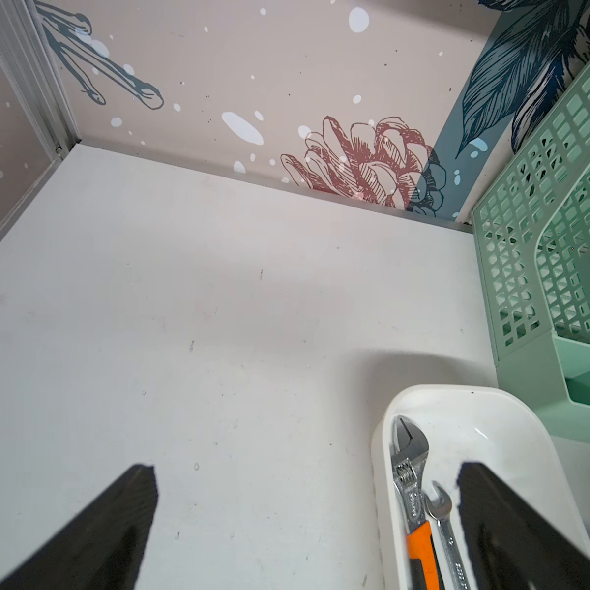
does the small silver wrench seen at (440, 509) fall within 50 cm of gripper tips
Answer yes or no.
yes
